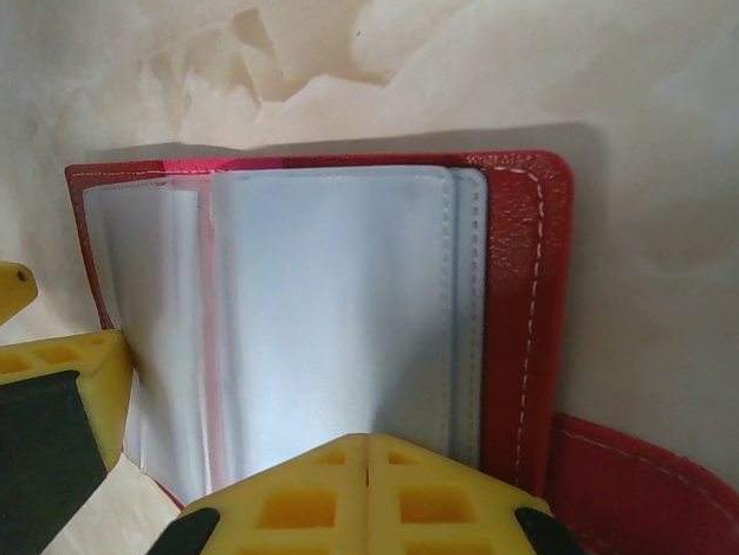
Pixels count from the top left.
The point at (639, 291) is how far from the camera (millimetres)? Roughly 66 mm
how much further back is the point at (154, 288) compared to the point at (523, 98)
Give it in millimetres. Roughly 58 mm
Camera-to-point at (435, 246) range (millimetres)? Roughly 75 mm
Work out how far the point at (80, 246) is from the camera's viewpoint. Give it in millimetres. Roughly 167 mm
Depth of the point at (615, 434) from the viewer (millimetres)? Roughly 70 mm
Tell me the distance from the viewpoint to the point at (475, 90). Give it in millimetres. Roughly 75 mm
